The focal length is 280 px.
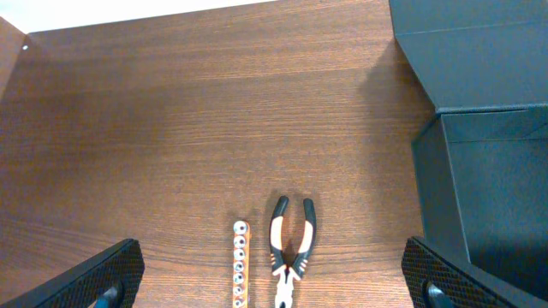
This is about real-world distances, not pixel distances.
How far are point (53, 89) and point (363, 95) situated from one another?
0.515m

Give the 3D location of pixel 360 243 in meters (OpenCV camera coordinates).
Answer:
(0.101, 0.103, 0.322)

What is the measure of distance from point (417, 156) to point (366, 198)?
3.14 inches

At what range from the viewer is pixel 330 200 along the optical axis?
13.50 inches

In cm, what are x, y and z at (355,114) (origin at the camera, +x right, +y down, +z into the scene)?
(11.0, -5.4, 37.5)

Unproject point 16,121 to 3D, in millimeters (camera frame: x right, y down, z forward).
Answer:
(-435, -55, 465)

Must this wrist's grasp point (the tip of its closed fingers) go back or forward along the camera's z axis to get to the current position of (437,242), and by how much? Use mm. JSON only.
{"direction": "forward", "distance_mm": 181}

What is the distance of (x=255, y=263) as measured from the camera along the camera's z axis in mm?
332

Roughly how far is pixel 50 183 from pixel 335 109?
435 mm

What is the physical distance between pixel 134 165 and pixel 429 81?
398 mm

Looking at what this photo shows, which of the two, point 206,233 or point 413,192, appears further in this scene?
point 206,233

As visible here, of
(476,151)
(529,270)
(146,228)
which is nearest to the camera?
(529,270)

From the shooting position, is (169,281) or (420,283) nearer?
(420,283)

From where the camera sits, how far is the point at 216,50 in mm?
449

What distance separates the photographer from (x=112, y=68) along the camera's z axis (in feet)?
1.547

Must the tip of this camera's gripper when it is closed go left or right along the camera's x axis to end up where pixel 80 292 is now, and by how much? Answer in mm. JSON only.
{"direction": "left", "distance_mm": 46}

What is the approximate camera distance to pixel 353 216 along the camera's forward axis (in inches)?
13.10

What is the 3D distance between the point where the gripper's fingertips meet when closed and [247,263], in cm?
25.0

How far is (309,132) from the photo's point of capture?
37.7 cm

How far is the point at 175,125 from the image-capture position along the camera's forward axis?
0.414 m

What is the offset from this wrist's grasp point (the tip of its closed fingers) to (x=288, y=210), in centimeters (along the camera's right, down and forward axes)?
(1.9, 3.6, 25.2)

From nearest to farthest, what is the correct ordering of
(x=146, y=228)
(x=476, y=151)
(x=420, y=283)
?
(x=420, y=283) < (x=476, y=151) < (x=146, y=228)

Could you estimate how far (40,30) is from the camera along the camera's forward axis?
1.744ft

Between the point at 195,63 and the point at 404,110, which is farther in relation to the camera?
the point at 195,63

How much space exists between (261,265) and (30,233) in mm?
338

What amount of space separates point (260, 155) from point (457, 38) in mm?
311

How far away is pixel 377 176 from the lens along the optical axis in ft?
1.128
